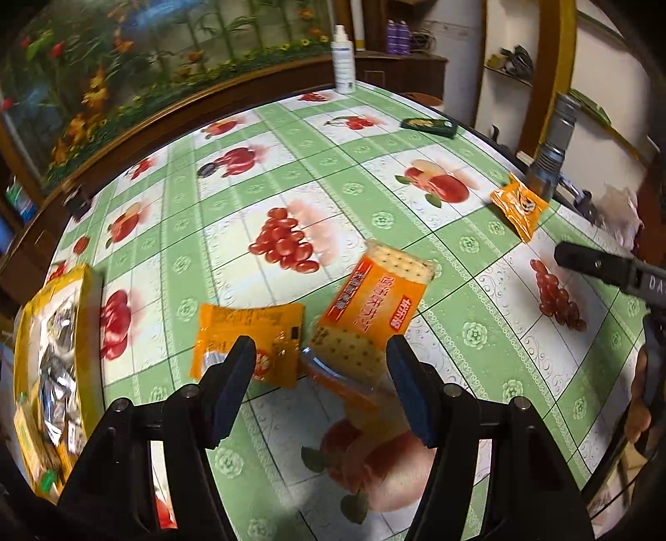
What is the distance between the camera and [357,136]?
0.347 metres

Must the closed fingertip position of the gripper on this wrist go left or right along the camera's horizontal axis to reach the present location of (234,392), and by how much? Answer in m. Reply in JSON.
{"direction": "left", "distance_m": 0.033}

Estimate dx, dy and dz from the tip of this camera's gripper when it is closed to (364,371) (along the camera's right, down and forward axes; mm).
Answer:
(28, 26, 19)

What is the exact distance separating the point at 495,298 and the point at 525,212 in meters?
0.125

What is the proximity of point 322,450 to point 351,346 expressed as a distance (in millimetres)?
74

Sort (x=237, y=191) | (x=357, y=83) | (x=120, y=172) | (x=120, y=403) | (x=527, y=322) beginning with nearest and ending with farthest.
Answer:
1. (x=120, y=403)
2. (x=527, y=322)
3. (x=237, y=191)
4. (x=120, y=172)
5. (x=357, y=83)

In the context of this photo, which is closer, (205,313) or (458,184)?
(205,313)

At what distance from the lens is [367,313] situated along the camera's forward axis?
0.168m

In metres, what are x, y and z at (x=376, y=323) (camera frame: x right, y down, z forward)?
(0.037, 0.033, 0.163)

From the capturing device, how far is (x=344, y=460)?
132 mm

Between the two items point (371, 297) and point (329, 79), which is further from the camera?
point (329, 79)

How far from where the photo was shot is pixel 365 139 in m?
0.338

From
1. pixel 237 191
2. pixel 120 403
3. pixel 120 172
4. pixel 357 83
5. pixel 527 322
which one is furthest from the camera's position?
pixel 357 83

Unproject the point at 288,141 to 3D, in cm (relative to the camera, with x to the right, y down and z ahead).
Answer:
(-4.9, -20.6, 36.3)

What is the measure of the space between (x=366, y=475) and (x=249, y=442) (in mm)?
82

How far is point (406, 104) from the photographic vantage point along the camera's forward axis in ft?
1.330

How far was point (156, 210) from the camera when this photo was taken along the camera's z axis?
0.312m

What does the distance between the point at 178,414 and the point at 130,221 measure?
1.225ft

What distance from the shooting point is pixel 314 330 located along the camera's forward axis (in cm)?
16.7

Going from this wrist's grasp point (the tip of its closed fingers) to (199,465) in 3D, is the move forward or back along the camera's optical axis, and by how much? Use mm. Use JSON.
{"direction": "back", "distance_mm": 86}

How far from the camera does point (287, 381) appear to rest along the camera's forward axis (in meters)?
0.158

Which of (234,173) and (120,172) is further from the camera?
(120,172)

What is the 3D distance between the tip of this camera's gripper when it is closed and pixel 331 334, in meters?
0.035

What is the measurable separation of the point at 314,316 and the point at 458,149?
1.069ft

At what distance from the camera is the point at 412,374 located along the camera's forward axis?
8.6 centimetres

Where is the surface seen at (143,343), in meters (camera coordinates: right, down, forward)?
(-0.167, 0.067, 0.196)
